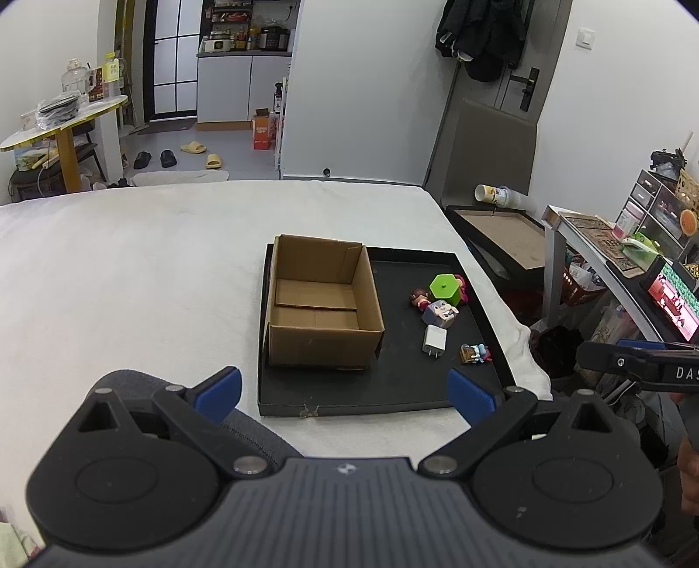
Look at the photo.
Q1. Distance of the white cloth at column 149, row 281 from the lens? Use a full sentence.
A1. From the viewpoint of this photo, the white cloth at column 149, row 281 is 21.8 inches away.

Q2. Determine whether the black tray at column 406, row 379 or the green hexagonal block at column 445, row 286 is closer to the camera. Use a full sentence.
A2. For the black tray at column 406, row 379 versus the green hexagonal block at column 445, row 286, closer to the camera is the black tray.

